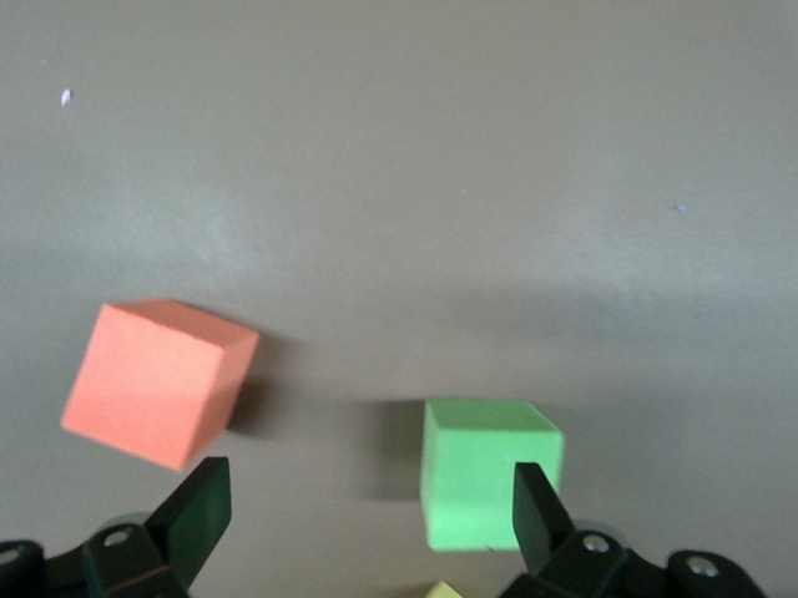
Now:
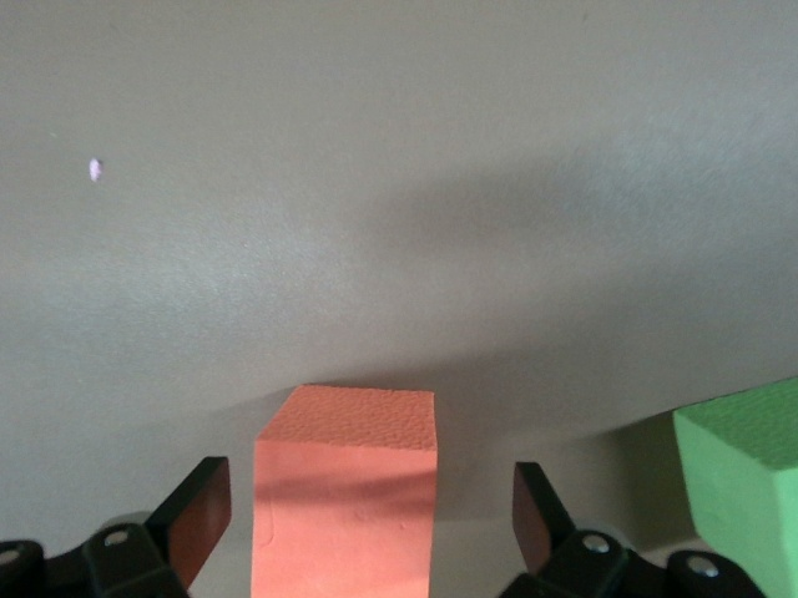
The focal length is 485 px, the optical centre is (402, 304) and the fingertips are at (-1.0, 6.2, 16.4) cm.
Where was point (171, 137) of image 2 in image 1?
[129, 93]
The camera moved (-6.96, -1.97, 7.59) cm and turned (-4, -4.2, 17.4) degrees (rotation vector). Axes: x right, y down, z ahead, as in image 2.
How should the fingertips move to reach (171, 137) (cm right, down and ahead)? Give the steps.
Match in image 1: (129, 93)
Lens distortion: small
Without the rotation = (129, 93) rotated by (4, 4.2, -17.4) degrees = (113, 148)
Disparity in x = 113 − 171 = -58 px
Pixels from centre = 113 − 402 = -289 px
Depth = (focal length × move right − pixels from centre × move ahead) ÷ disparity = (485 × (-6.96) − (-289) × 7.59) ÷ (-58) = (-3375.6 − (-2193.51)) ÷ (-58) = -1182.09 ÷ (-58) = 20.4 cm
Right of the camera = (x − centre x) × depth ÷ focal length = (171 − 402) × 20.4 ÷ 485 = -9.7 cm
Down from the camera = (y − centre y) × depth ÷ focal length = (137 − 304) × 20.4 ÷ 485 = -7.0 cm
Offset = (right, down, depth) − fingertips = (-9.7, -7.0, 20.4) − (-1.0, 6.2, 16.4) = (-8.7, -13.2, 4.0) cm
If I closed now, would that point be between the fingertips? no
